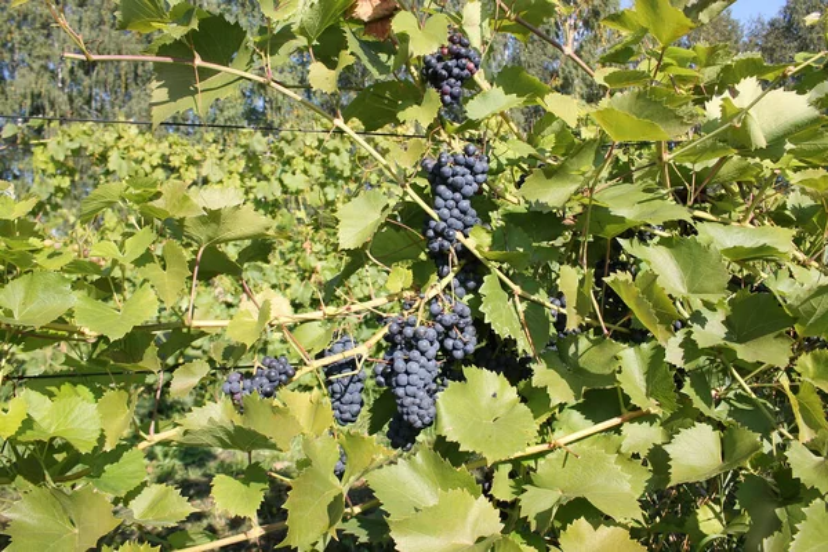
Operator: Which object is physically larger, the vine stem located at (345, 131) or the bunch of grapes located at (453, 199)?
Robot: the vine stem
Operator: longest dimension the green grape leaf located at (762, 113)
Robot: around 12 centimetres
